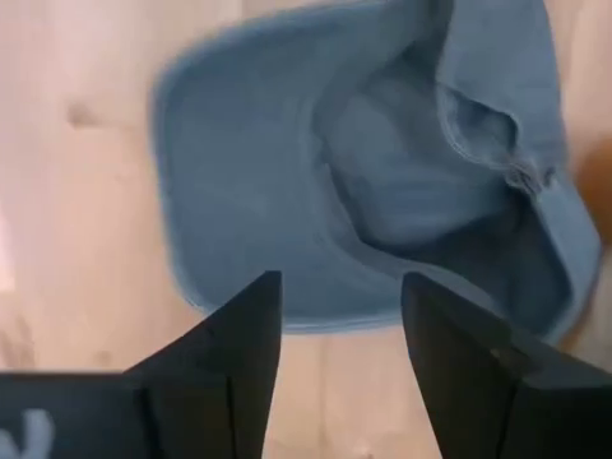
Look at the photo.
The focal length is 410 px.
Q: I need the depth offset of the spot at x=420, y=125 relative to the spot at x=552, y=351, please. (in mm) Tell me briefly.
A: Just about 168 millimetres.
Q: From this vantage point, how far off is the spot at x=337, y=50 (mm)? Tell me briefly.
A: Its depth is about 211 millimetres.
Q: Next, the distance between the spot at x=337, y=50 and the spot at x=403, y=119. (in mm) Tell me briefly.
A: 54 millimetres or so.
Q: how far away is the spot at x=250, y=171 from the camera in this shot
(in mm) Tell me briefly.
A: Maybe 232 millimetres.
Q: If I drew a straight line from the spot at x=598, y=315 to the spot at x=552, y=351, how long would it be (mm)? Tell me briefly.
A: About 170 millimetres.
